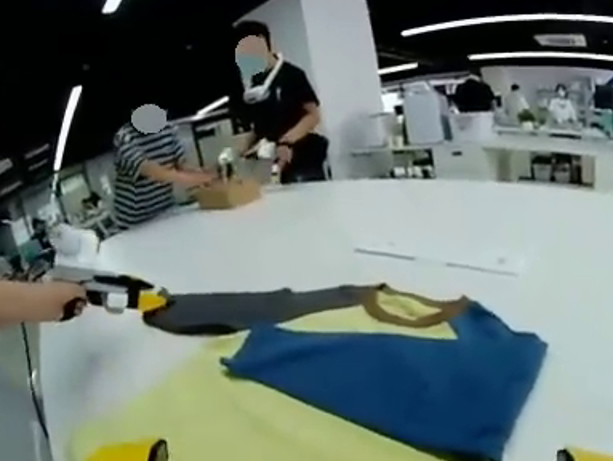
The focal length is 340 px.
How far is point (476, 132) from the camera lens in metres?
2.158

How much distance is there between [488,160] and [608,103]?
4209 mm

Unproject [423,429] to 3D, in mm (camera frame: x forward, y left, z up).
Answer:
(207, -84, -146)

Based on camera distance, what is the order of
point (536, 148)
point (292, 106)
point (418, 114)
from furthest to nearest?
point (418, 114) → point (536, 148) → point (292, 106)

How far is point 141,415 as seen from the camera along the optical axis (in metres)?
0.294

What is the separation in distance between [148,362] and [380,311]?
0.312 meters

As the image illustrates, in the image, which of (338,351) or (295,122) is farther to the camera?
(295,122)

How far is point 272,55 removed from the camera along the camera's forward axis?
1573 mm

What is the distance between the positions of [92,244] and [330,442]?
0.399 m

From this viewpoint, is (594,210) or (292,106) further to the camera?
(292,106)

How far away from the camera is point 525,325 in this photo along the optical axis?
295 millimetres

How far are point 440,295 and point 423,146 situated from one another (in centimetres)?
224.1

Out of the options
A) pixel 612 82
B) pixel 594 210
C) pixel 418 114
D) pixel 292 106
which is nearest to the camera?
pixel 594 210

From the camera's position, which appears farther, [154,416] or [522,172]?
[522,172]

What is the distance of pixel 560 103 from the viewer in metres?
4.267

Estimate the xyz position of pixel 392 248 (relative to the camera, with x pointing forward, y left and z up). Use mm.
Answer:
(580, -151, -31)

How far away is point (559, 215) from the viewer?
0.585 m

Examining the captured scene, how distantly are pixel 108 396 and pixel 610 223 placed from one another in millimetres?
922

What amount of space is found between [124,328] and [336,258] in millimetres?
399

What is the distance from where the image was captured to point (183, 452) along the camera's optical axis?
0.786ft

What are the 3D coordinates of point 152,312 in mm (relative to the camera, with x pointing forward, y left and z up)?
(536, 271, -131)

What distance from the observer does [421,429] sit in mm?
208

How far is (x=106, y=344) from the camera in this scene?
47.2 cm
